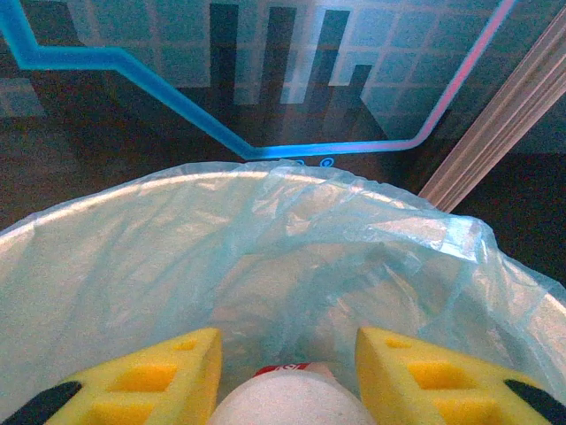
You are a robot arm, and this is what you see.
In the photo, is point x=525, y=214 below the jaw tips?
no
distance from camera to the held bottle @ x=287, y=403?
7.3 cm
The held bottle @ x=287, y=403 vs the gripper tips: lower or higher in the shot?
lower
